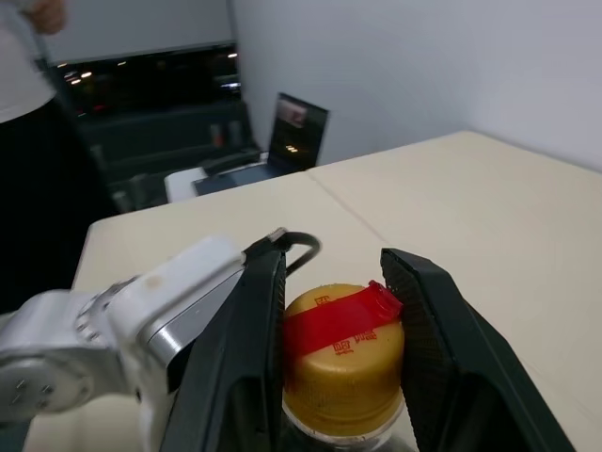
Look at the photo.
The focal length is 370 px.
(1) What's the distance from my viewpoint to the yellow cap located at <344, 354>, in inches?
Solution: 2.9 in
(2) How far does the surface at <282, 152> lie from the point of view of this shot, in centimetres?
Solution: 101.4 cm
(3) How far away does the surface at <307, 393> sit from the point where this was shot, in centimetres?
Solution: 7.6 cm
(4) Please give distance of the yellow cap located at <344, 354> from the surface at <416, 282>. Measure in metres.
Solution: 0.021 m
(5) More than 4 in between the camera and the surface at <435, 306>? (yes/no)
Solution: No
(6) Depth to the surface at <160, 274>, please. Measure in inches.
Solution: 5.7 in
